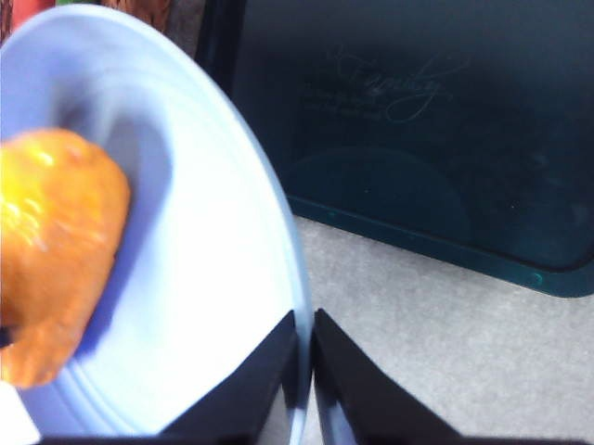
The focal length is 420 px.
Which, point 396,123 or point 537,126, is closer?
point 537,126

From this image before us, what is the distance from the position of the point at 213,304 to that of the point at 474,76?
0.549ft

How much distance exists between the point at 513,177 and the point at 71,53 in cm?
19.3

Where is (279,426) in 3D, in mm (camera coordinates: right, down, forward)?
(-5, 42, 85)

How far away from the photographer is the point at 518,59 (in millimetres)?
201

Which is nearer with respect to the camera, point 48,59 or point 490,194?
point 48,59

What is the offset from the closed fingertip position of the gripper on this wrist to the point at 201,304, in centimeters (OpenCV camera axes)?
(-3.8, 0.0, 2.7)

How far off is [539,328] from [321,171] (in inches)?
5.50

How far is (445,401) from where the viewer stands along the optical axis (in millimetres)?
220

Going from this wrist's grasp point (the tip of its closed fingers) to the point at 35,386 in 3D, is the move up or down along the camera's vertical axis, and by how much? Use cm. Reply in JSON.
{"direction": "down", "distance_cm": 3.4}

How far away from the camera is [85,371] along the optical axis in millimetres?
175

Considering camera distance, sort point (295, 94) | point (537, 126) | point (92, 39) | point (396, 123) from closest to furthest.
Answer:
point (92, 39), point (537, 126), point (396, 123), point (295, 94)

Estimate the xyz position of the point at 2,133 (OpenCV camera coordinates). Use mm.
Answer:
(-120, -35, 166)

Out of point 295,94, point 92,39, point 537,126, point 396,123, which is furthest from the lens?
point 295,94

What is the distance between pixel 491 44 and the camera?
207mm

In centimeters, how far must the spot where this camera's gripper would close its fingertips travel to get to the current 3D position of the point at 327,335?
2.3

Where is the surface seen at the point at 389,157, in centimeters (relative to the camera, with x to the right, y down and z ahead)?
(4.7, -3.6, 23.1)

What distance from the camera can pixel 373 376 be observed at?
0.08 meters

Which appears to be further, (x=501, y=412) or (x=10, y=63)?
(x=501, y=412)

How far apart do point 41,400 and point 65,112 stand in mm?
114

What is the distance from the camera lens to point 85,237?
15.7 cm

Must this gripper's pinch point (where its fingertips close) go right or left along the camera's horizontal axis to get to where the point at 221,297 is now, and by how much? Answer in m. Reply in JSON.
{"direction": "left", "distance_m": 0.030}

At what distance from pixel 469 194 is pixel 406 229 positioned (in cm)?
3.7

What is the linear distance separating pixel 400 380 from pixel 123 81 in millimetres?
199

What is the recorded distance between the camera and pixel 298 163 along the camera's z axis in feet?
0.85

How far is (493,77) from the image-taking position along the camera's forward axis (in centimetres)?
20.6

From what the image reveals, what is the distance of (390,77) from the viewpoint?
23.1cm
